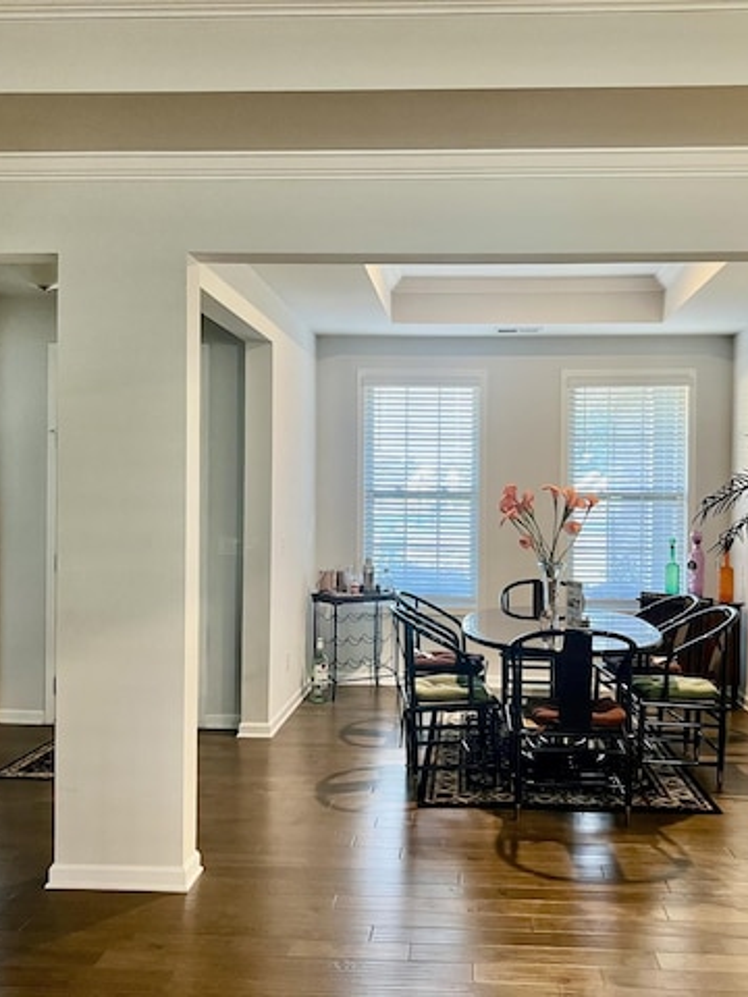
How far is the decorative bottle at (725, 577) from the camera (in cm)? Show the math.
Edges: (725, 551), (725, 603)
True size ~ 35.8 cm
Size in the image = 603 - 551 = 52 px
Focal length ~ 890 px
Depth = focal length * true size / size in the image = 890 * 35.8 / 52 = 612.7 cm
